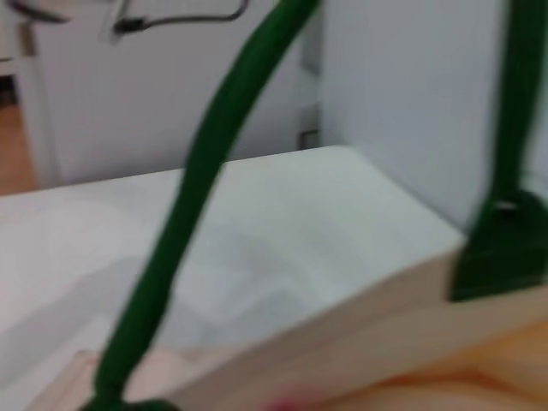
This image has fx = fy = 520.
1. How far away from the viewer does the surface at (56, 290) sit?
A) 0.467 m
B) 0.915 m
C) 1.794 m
A)
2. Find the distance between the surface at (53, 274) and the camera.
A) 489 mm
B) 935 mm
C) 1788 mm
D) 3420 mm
A)
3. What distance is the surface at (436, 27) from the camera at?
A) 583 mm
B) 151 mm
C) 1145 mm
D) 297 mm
A)
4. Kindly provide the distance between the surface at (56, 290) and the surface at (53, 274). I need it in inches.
1.1 in
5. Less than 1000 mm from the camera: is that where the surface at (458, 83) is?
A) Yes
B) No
A)
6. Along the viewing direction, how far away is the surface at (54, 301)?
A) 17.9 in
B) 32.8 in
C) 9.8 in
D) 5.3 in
A)
